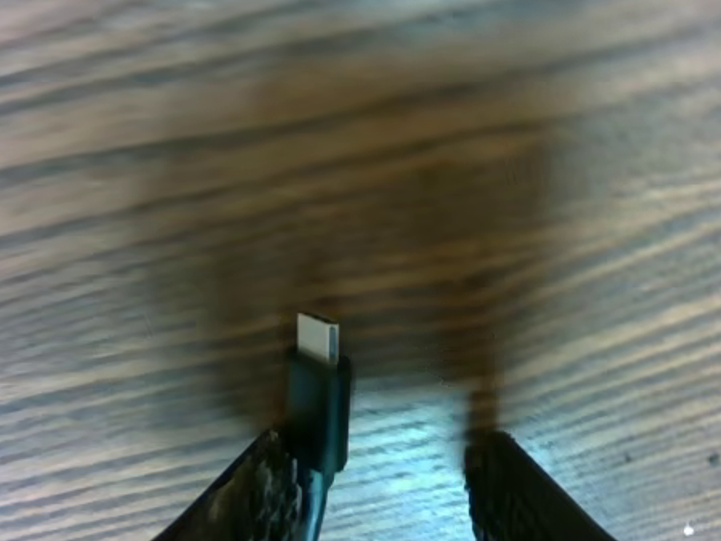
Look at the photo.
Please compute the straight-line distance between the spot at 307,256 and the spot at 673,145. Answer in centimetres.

About 6.1 centimetres apart.

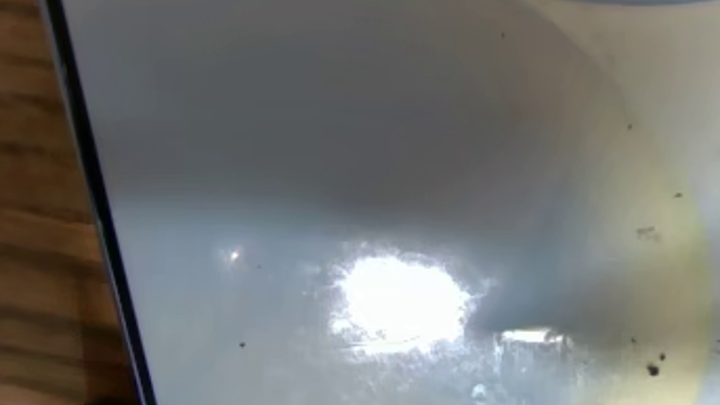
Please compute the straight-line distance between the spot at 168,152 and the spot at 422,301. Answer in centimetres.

About 3.3 centimetres apart.

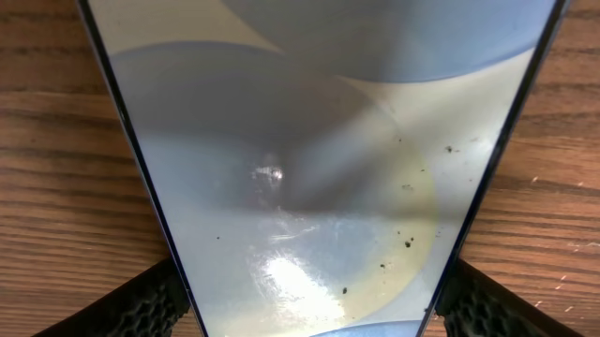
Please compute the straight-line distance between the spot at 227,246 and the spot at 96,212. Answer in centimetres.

About 3.7 centimetres apart.

